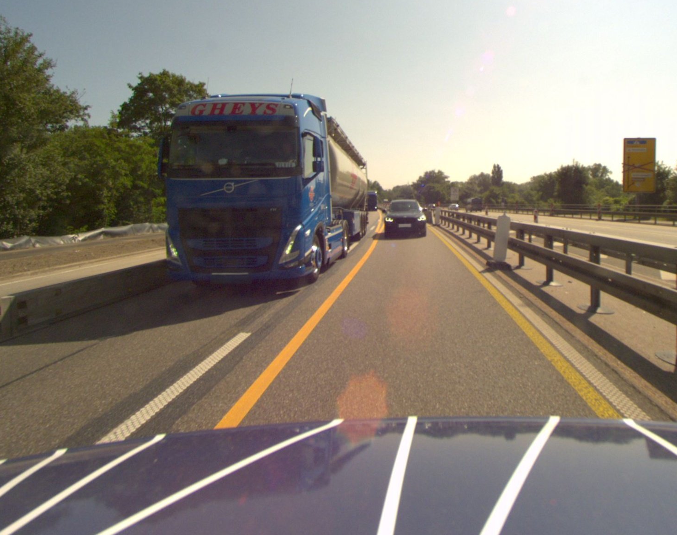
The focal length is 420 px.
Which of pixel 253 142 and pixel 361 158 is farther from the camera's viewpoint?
pixel 361 158

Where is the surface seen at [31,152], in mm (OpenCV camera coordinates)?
(-12420, -4945, 19590)

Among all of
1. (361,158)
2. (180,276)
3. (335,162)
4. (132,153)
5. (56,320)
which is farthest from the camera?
(132,153)

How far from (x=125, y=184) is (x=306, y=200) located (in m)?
21.4

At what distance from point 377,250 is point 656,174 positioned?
3448 centimetres

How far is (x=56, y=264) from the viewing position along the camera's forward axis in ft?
45.8

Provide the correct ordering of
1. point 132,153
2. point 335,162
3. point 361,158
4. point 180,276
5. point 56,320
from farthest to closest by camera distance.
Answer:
point 132,153, point 361,158, point 335,162, point 180,276, point 56,320

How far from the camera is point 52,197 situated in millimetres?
20530

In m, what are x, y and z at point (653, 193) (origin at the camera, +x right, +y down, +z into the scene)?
(31.03, -6.89, 36.04)

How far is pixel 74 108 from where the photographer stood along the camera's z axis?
62.6ft

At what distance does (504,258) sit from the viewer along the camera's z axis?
11.1 metres

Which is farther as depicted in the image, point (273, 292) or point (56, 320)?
point (273, 292)

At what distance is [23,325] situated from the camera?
20.6 ft

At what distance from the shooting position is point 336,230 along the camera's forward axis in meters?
11.8

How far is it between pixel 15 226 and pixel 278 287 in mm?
15965

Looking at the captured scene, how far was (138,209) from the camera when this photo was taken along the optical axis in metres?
27.5

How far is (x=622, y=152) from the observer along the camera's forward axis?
1340 inches

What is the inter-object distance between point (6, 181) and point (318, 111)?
1463 cm

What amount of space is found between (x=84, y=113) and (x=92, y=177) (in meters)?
3.12

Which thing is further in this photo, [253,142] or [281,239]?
[253,142]

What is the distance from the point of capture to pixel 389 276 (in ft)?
31.7

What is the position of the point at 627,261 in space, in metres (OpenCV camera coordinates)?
(3.30, -0.03, 4.31)

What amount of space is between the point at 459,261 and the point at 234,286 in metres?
5.61
